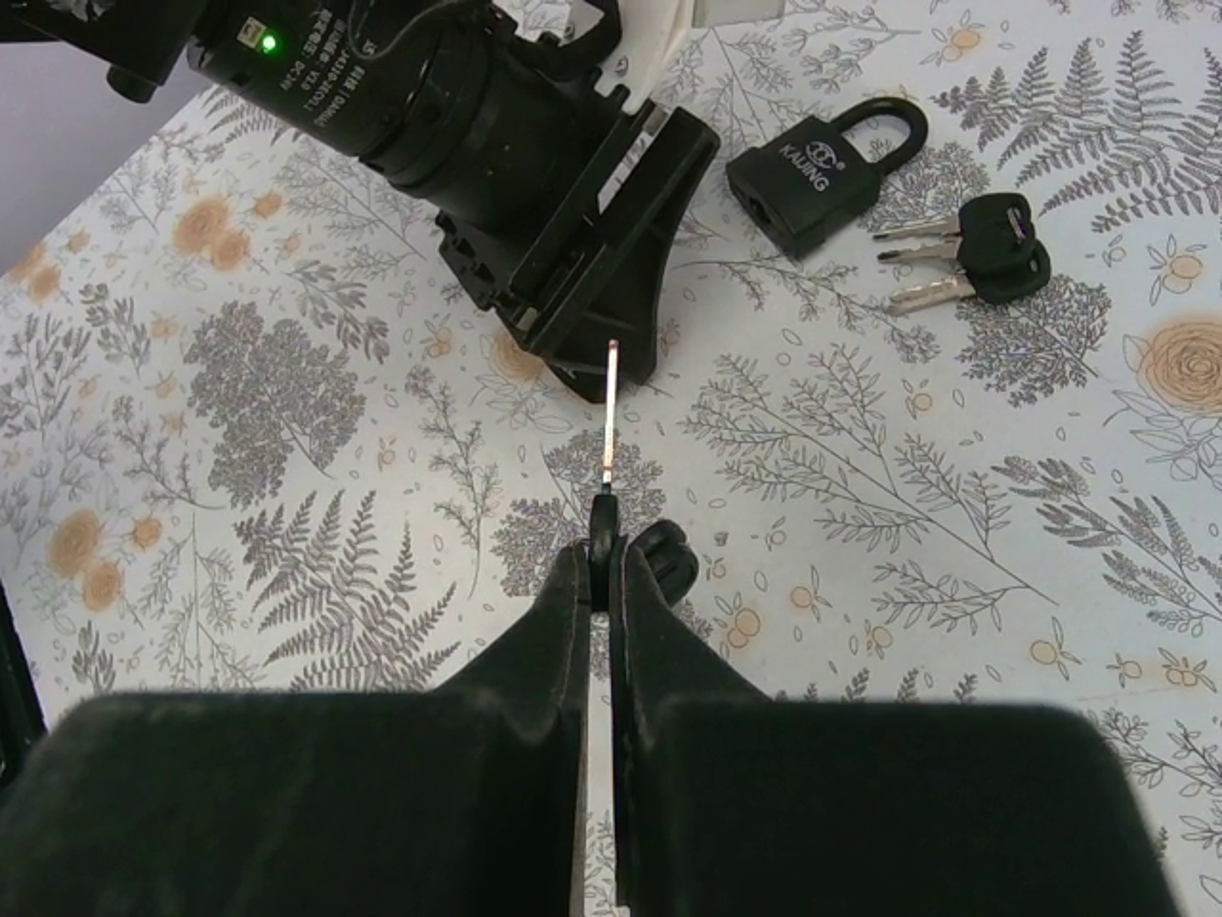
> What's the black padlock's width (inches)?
About 2.0 in.
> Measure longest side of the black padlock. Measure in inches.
About 3.6 in.
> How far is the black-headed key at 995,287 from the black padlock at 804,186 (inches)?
About 3.6 in.
